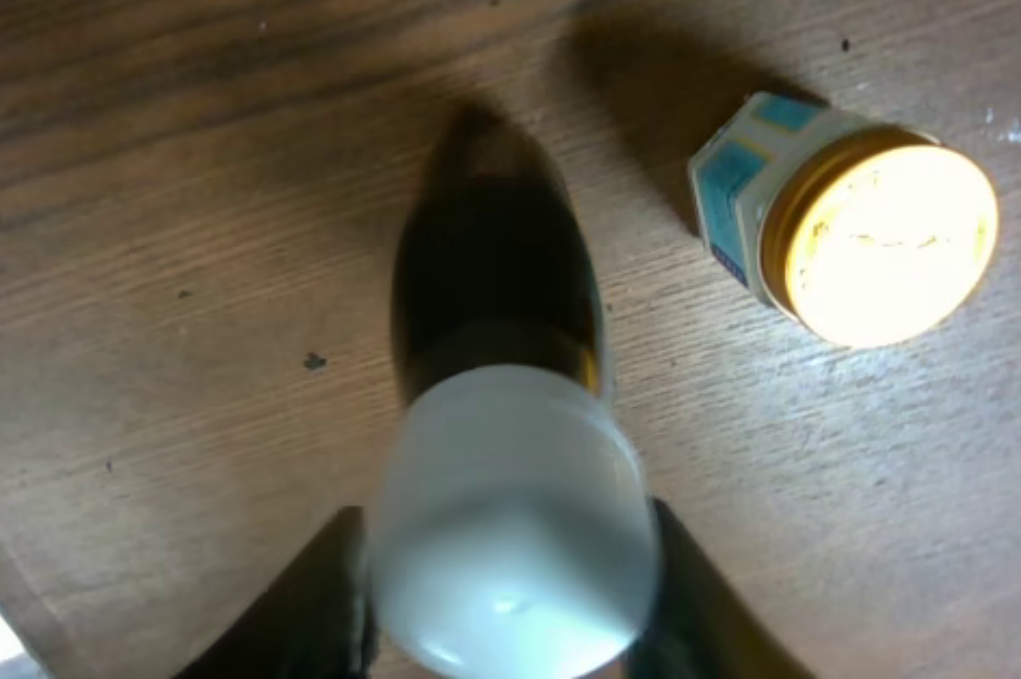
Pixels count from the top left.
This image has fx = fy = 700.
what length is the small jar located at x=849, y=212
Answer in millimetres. 59 mm
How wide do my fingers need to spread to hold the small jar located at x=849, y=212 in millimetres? 37 mm
